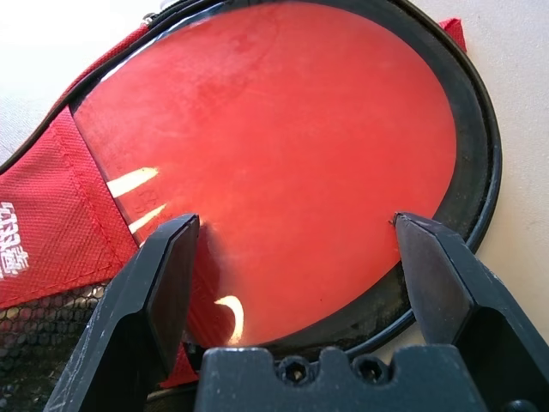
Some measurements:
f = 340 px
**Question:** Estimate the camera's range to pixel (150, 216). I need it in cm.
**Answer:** around 12.7 centimeters

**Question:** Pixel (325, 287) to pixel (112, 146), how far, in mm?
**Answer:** around 102 millimeters

